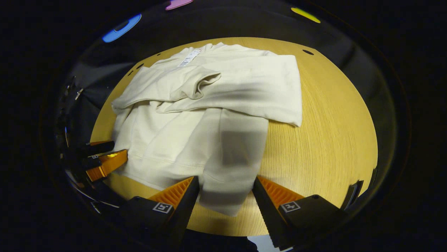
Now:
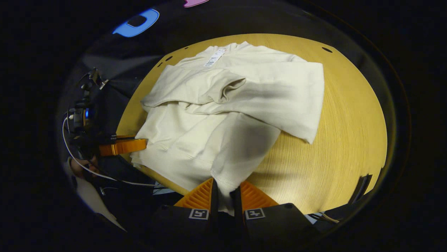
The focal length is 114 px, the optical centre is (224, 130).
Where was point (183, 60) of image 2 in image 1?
[157, 62]
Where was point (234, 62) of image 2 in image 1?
[208, 60]
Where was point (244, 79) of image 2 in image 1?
[219, 74]
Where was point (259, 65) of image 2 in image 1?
[236, 61]
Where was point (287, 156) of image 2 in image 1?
[282, 158]
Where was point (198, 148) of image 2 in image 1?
[170, 159]
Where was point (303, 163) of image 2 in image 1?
[301, 163]
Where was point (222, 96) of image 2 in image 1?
[197, 91]
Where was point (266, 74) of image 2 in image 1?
[245, 69]
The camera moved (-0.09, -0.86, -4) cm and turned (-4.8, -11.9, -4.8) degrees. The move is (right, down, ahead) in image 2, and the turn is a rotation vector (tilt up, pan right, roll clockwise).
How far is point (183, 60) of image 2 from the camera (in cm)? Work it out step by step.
Same point in image 1: (157, 62)
Lens distortion: too large to triangulate
Depth ≈ 36.0 cm
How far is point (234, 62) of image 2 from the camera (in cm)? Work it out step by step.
Same point in image 1: (208, 60)
Lens distortion: too large to triangulate
Depth ≈ 27.7 cm
